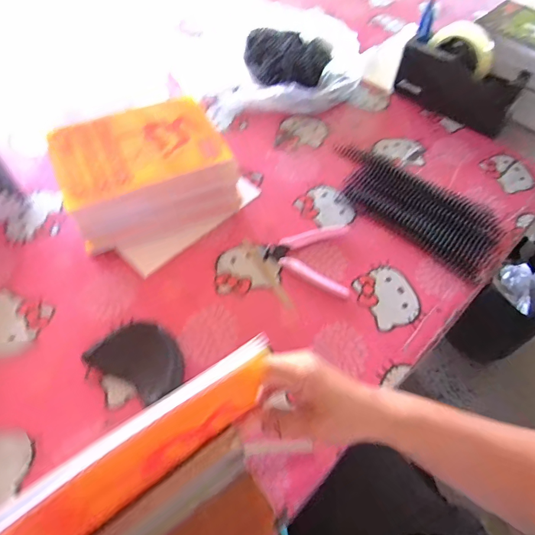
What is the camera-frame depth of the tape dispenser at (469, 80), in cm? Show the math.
Edges: (406, 43), (517, 99)
Real size across the line of sight ≈ 20.7 cm
Size in the image = √((517 − 406)² + (99 − 43)²) = 124 px
Focal length ≈ 400 px
Depth = focal length × real size ÷ size in the image = 400 × 20.7 ÷ 124 = 66.8 cm
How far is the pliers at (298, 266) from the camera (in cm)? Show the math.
Edges: (265, 247), (349, 297)
Real size across the line of sight ≈ 12.3 cm
Size in the image = √((349 − 265)² + (297 − 247)²) = 98 px
Depth = focal length × real size ÷ size in the image = 400 × 12.3 ÷ 98 = 50.2 cm
